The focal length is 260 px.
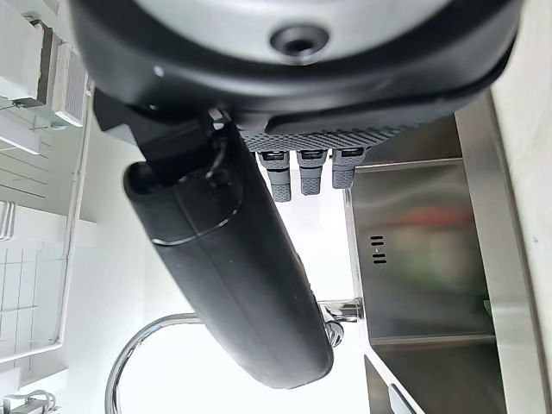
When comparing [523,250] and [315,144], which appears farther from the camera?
[523,250]

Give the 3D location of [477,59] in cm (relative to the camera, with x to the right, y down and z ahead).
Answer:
(3.7, -2.9, 4.7)

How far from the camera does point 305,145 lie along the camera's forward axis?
0.299ft

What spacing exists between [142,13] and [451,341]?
0.452 m

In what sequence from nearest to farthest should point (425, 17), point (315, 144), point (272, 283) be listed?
1. point (425, 17)
2. point (272, 283)
3. point (315, 144)

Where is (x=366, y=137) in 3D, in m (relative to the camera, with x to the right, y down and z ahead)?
(0.029, -0.025, 0.082)

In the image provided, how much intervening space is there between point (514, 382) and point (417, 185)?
0.314 m

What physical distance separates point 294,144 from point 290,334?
61 millimetres

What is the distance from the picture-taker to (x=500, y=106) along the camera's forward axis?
5.02 inches

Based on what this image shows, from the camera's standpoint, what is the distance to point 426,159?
1.294 ft

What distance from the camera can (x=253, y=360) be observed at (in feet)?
0.234

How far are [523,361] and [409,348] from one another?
0.267 meters

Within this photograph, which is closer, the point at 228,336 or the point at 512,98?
the point at 228,336

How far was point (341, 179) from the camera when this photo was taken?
168 mm

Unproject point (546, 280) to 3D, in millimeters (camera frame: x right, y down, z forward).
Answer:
(111, 27, 105)

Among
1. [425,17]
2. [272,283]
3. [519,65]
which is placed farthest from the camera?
[519,65]

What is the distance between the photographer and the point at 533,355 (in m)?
0.118

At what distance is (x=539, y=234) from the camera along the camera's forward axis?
4.21 inches

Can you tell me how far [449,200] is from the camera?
1.272ft

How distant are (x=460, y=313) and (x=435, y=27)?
1.385 ft

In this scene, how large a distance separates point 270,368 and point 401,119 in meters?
0.073

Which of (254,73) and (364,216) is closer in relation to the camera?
(254,73)

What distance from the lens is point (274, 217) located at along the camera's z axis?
0.062 m
